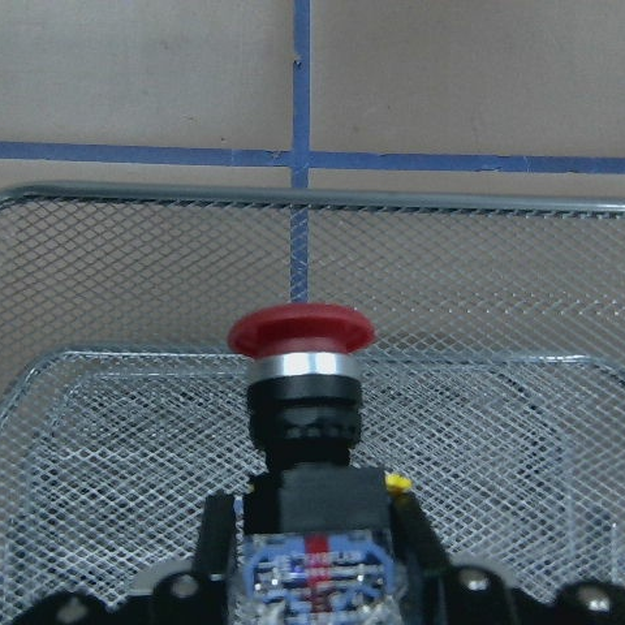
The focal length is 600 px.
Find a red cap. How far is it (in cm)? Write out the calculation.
Position in the image: (287, 328)
Endpoints: (229, 333), (372, 325)
Size in pixels = sqrt((372 - 229)^2 + (333 - 325)^2) = 143 px
Real size ≈ 4.0 cm
Distance = focal length * real size / size in pixels = 600 * 4.0 / 143 = 16.8 cm
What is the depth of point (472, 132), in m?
0.356
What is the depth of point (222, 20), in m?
0.353
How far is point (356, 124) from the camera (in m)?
0.353
